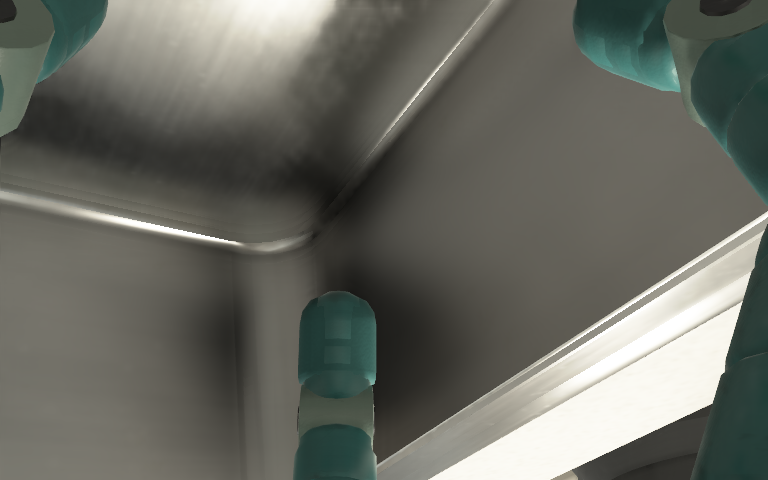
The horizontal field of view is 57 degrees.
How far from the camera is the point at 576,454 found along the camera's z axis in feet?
1.351

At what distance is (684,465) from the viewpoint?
0.541 metres

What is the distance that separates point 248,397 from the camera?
44.6 cm

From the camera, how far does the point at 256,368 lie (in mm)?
458

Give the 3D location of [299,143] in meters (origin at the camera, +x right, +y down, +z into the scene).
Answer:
(-0.050, -0.057, 0.418)

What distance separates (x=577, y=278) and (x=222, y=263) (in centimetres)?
27.3

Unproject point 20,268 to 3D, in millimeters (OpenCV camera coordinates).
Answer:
(-210, 16, 412)

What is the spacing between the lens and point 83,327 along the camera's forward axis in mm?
414

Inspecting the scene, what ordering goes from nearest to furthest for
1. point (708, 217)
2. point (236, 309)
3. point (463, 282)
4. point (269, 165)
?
point (708, 217), point (463, 282), point (269, 165), point (236, 309)

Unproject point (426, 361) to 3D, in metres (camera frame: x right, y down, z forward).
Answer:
(0.022, 0.062, 0.363)

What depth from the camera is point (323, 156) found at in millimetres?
430

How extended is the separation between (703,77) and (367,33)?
11.17 inches

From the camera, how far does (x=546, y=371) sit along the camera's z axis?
29.9 centimetres

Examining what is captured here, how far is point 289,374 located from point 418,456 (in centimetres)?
11.9

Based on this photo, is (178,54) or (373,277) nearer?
(178,54)

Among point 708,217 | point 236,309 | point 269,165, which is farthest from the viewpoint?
point 236,309

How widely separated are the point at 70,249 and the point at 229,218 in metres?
0.098

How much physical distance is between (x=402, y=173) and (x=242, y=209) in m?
0.116

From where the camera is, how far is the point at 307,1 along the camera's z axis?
13.35 inches

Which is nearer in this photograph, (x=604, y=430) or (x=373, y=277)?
(x=604, y=430)

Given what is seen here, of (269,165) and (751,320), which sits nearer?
(751,320)

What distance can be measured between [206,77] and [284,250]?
0.160 meters

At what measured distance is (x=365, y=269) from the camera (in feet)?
1.410
